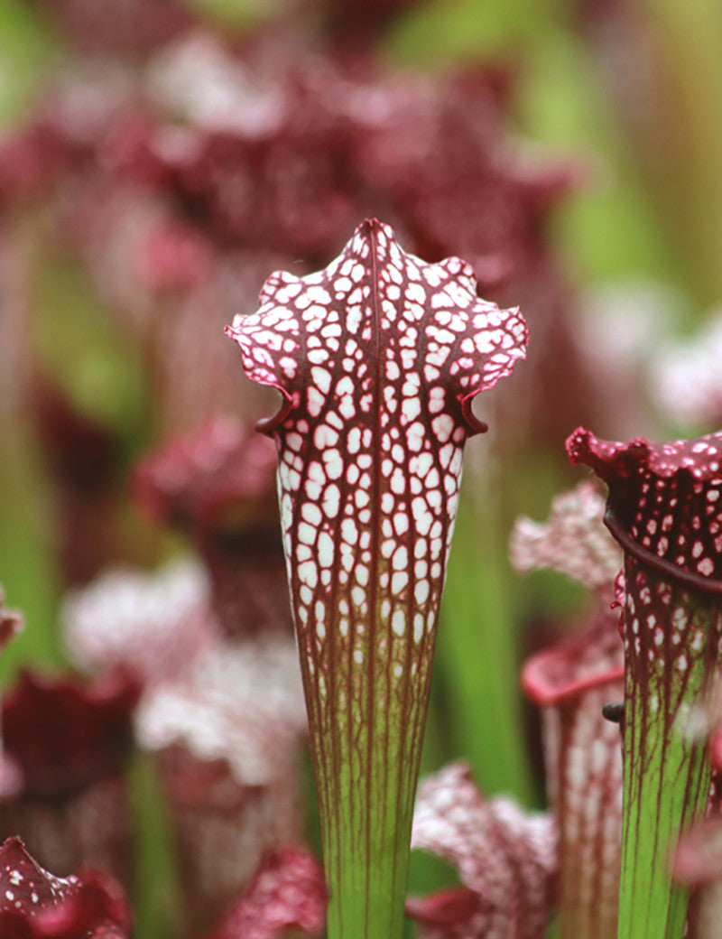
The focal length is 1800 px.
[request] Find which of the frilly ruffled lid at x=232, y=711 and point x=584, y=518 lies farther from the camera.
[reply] the frilly ruffled lid at x=232, y=711
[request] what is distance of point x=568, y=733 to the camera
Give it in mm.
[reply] 444 millimeters
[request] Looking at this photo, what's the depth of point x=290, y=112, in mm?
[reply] 553 millimeters
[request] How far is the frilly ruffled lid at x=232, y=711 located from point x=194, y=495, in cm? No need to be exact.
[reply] 6 centimeters
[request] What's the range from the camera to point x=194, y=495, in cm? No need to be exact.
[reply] 52 centimeters
